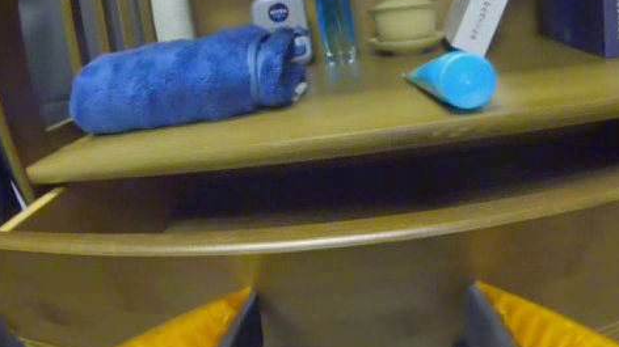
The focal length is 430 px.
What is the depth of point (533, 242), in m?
0.137
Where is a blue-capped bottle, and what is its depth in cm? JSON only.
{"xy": [279, 5], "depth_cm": 46.0}
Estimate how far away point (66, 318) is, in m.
0.151
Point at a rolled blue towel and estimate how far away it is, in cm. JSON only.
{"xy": [184, 79], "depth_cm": 26.1}
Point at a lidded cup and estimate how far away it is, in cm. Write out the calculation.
Pixel: (404, 21)
Edge pixels: (372, 18), (438, 21)
Apparent size = sqrt((438 - 372)^2 + (21 - 18)^2) = 66 px
True size ≈ 7.0 cm
Distance from the camera = focal length * true size / apparent size = 430 * 7.0 / 66 = 45.6 cm
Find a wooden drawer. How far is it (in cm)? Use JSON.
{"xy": [407, 259], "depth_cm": 13.7}
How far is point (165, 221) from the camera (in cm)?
35.1
